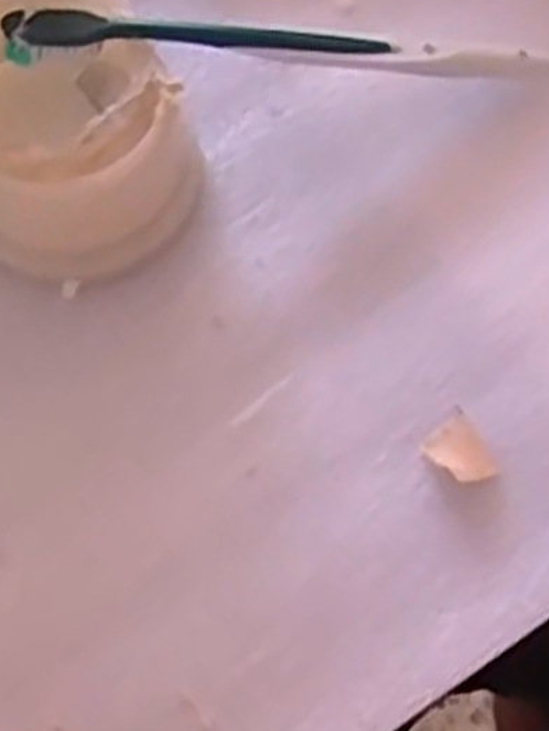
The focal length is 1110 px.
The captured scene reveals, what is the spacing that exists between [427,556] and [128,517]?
82 mm

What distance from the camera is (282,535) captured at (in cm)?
31.0

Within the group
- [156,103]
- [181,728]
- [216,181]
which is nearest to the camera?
[181,728]

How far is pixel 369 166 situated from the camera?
1.193 ft

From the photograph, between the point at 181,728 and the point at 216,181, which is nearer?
the point at 181,728

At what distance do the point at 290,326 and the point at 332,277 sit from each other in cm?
2.2

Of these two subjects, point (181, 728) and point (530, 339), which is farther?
point (530, 339)

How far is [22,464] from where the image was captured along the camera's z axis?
0.323 m

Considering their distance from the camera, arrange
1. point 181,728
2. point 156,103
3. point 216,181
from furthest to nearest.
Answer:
point 216,181
point 156,103
point 181,728

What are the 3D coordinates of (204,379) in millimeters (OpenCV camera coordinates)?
(-21, 4, 331)

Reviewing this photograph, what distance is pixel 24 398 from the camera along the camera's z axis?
1.086ft

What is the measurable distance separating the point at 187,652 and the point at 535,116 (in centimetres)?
20.5

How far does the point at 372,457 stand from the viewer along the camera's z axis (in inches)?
12.61

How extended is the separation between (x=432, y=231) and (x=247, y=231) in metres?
0.059

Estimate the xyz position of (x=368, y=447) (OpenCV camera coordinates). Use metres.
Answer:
(0.026, 0.023, 0.322)

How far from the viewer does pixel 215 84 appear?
0.380m

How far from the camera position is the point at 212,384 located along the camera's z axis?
33.0 cm

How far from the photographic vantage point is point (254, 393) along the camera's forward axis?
0.329 meters

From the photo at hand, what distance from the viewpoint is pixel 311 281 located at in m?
0.346

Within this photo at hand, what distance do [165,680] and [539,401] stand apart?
5.10 inches

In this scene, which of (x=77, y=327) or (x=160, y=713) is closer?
(x=160, y=713)

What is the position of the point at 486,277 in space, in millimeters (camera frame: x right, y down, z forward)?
(66, -27, 346)

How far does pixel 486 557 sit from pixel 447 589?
14 millimetres
